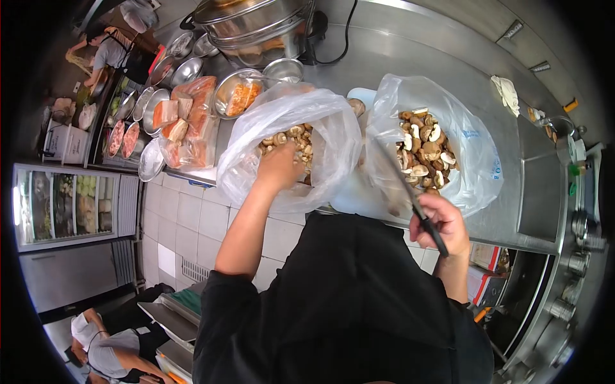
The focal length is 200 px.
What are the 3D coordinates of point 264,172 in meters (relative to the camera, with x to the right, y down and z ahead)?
(-0.102, -0.043, 0.383)

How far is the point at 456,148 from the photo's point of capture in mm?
341

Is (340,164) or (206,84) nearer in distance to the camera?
(340,164)

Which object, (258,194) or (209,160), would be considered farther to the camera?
(209,160)

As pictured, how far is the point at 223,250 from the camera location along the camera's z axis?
34.1 centimetres

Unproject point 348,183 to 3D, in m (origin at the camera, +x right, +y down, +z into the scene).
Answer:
(0.079, -0.027, 0.465)

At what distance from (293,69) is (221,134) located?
300 mm

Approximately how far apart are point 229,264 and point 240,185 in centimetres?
17.7

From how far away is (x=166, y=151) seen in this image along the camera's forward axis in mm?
444

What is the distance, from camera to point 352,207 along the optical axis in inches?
18.31

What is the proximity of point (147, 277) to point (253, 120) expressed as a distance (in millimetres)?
2719

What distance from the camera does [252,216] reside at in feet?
1.170

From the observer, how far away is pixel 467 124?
0.982 feet

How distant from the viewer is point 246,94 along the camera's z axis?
482 mm

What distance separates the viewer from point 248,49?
421mm

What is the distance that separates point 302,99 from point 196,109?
1.138 feet

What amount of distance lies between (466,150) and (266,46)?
54.5 cm

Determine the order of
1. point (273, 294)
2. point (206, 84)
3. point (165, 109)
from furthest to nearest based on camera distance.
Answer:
point (206, 84), point (165, 109), point (273, 294)

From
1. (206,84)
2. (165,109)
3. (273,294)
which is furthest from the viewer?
(206,84)

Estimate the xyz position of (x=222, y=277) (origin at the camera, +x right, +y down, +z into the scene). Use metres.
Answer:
(-0.181, 0.162, 0.328)

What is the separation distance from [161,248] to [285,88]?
7.309 feet

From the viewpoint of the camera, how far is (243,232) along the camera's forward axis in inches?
13.75
